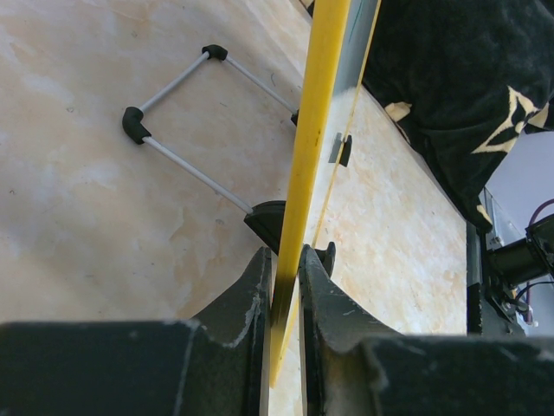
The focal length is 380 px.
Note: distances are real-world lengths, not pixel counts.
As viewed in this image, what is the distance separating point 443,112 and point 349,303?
0.574 metres

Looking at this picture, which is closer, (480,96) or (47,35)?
(47,35)

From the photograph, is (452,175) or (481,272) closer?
(481,272)

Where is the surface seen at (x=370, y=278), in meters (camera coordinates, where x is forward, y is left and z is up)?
(0.344, -0.087, -0.065)

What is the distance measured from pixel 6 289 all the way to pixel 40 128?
88 mm

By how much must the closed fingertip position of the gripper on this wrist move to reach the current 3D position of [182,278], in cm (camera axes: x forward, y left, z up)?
(6.3, 5.7, -2.1)

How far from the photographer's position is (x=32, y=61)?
0.701 ft

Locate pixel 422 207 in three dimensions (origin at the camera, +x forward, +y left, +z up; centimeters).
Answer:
(52.4, -20.6, 0.1)

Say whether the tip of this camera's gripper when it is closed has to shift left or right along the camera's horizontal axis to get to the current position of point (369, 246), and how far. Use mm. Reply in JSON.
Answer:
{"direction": "right", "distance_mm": 89}

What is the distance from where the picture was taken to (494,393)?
1.18 inches

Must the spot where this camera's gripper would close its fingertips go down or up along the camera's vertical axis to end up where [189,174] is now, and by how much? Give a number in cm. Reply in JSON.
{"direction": "up", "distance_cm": 4.2}

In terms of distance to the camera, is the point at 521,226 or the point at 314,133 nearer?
the point at 314,133

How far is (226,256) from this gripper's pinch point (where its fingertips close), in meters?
0.100

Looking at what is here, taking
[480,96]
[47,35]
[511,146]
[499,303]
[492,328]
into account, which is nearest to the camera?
[47,35]

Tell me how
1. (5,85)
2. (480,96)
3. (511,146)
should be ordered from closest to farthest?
(5,85) < (480,96) < (511,146)

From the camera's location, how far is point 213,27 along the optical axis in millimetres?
366

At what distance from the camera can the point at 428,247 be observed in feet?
1.539

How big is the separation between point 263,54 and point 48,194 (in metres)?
0.295

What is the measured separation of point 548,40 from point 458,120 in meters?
0.188

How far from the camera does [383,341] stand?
3.5cm

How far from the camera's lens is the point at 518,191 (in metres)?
0.823

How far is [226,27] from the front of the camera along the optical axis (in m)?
0.384

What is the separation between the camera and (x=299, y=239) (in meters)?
0.111

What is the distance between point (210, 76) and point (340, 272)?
0.202 metres

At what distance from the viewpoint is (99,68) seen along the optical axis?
244 millimetres

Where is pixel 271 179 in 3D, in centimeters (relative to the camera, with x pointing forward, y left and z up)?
(31.2, 0.5, 2.3)

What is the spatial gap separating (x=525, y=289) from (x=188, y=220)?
0.603 metres
